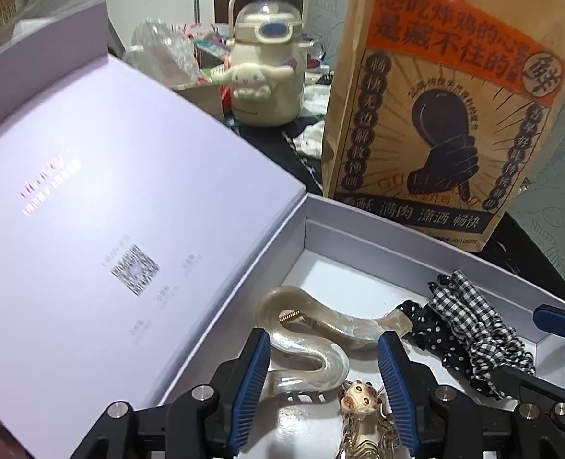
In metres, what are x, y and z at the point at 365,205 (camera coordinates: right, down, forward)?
(0.060, -0.018, 0.210)

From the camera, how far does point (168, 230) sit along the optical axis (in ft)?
0.475

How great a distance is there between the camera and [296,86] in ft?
1.046

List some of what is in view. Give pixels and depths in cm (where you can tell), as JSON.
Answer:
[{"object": "cream character bottle", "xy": [265, 80], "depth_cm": 29.6}, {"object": "white gift box", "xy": [370, 229], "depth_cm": 18.7}, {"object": "pearly S-shaped hair clip", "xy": [313, 334]}, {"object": "tall brown paper bag", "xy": [447, 128], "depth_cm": 15.8}, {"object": "black-and-white gingham scrunchie", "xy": [476, 320], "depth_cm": 13.8}, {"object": "polka-dot scrunchie", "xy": [438, 349], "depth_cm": 16.0}]

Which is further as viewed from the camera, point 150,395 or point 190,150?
point 190,150

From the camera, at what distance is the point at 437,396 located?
2.50 inches

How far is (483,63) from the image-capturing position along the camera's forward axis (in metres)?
0.121

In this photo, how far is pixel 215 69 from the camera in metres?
0.487

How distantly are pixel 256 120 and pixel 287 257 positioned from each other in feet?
0.714

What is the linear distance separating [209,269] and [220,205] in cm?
3.9

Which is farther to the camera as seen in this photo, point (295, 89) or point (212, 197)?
point (295, 89)

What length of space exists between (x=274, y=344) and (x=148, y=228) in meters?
0.089

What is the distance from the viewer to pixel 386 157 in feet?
0.592

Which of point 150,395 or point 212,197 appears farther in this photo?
point 212,197

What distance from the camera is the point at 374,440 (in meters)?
0.116

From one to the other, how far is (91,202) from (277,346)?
0.127 m

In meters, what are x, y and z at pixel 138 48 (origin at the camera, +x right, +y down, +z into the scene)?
(-0.148, -0.183, 0.228)

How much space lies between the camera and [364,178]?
0.638ft
